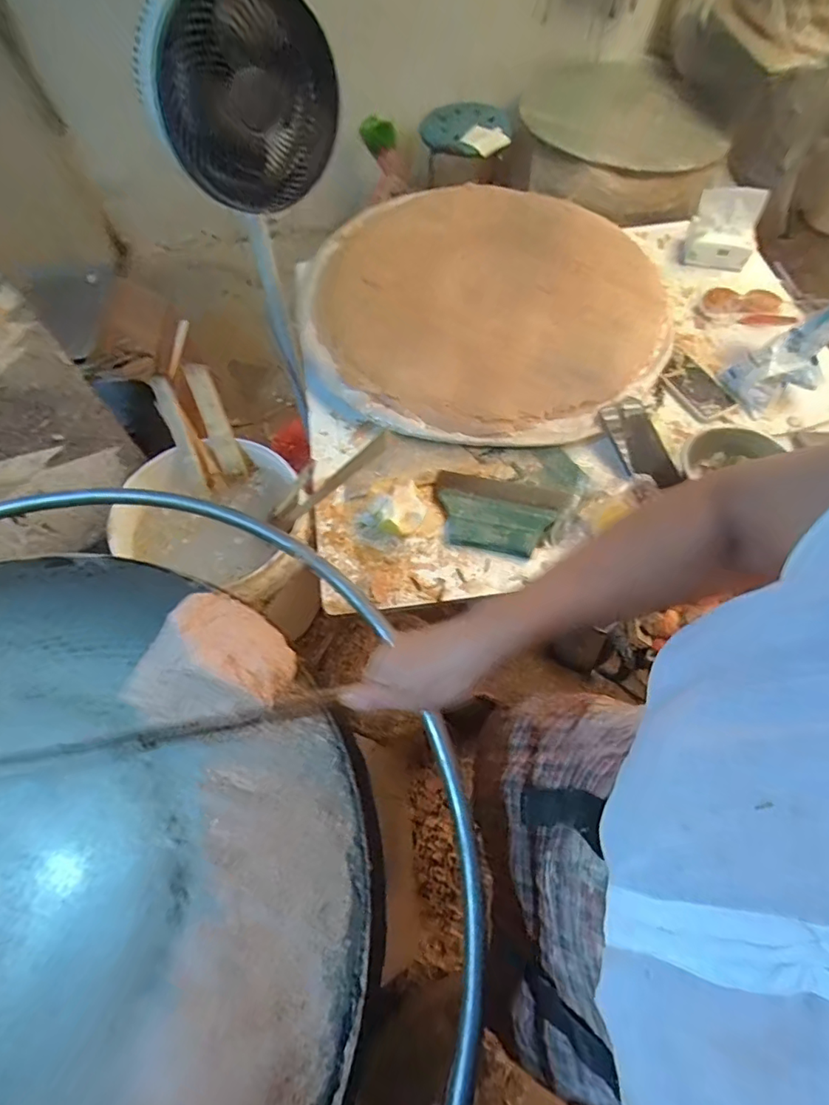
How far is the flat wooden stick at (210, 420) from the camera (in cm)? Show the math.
Opposite edges: (189, 363), (238, 478)
Physical span: about 19.8 cm
Apparent span = sqrt((238 - 189)^2 + (478 - 363)^2) = 125 px
Focal length: about 530 px
Distance from the camera = focal length * physical span / apparent span = 530 * 19.8 / 125 = 84.0 cm
